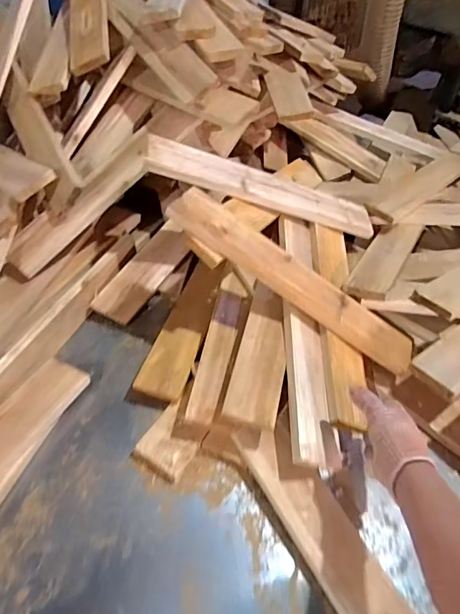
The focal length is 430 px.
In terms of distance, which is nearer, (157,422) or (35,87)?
(157,422)

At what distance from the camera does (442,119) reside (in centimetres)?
171.5

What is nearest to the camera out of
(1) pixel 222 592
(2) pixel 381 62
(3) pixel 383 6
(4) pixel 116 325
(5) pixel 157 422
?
(1) pixel 222 592

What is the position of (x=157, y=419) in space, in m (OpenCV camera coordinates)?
(-0.120, 0.185, 0.707)

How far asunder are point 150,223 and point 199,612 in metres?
0.80

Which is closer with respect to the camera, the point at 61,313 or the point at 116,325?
the point at 61,313

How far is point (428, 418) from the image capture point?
759 millimetres

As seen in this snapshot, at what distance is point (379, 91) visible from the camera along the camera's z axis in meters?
1.84

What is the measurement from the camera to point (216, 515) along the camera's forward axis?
61.5 centimetres

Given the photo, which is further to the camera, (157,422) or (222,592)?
(157,422)

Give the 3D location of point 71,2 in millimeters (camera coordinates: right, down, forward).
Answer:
(-371, -711, 1002)

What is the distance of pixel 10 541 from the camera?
57.8cm

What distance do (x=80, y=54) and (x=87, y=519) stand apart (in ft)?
2.89

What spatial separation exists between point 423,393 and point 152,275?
573mm

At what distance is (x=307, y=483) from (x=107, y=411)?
342mm

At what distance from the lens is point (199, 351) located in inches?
29.85

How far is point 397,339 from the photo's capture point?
795 mm

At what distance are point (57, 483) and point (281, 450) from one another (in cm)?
33.7

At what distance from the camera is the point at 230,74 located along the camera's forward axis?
88.3 centimetres

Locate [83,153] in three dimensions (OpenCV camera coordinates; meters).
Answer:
(-0.319, -0.335, 0.933)

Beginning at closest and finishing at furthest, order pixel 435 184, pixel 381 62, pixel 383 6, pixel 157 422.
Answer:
pixel 157 422 < pixel 435 184 < pixel 383 6 < pixel 381 62

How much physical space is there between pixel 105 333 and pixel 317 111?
0.93m

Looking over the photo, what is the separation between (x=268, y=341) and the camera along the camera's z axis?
0.72 metres
